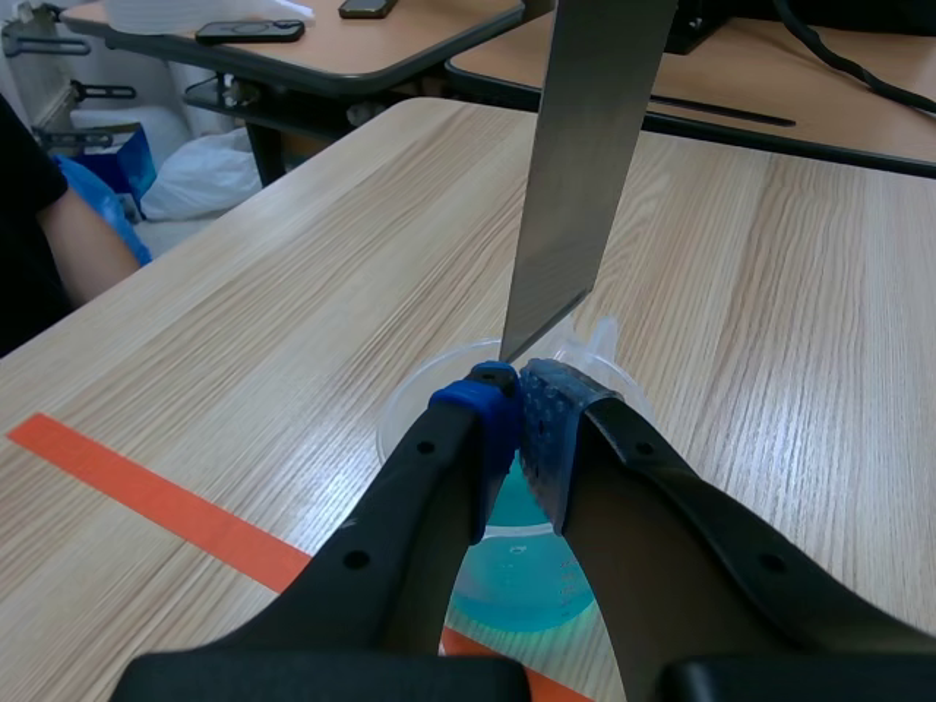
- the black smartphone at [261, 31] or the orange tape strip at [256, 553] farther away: The black smartphone.
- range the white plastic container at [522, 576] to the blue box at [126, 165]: 1971 millimeters.
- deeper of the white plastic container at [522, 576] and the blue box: The blue box.
